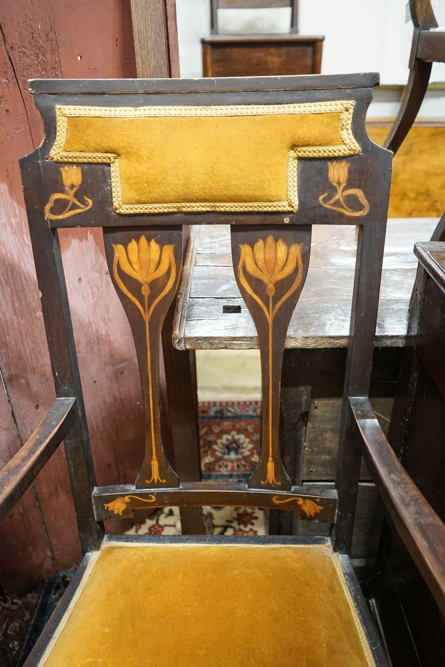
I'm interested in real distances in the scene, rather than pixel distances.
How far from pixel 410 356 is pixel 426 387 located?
0.30 ft

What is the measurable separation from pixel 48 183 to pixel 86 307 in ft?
1.77

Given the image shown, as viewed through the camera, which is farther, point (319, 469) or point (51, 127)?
point (319, 469)

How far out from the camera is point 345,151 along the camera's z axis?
26.7 inches

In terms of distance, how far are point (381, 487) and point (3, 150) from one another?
976 mm

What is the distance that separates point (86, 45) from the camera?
98cm

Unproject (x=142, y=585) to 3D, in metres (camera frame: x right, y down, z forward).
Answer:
(-0.14, 0.43, 0.82)

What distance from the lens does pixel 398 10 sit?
2682 mm

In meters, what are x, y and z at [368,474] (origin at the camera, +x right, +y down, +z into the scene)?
(0.37, 0.36, 1.22)

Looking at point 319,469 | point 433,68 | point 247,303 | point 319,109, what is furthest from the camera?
point 433,68

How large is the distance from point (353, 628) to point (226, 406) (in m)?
1.63

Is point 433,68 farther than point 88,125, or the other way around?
point 433,68

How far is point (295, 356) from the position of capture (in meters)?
1.04

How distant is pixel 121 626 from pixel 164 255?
0.60 meters

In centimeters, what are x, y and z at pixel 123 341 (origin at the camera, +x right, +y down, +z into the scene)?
(-28, 2, 135)

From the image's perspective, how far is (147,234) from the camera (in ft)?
2.52

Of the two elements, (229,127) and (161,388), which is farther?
(161,388)

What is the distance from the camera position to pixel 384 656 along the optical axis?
2.32 feet

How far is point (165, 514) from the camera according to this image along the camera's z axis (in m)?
1.79

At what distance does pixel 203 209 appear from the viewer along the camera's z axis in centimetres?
74

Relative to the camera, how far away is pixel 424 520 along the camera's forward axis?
59cm

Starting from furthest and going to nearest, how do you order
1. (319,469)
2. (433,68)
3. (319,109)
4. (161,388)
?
(433,68), (161,388), (319,469), (319,109)

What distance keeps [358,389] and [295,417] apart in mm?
307
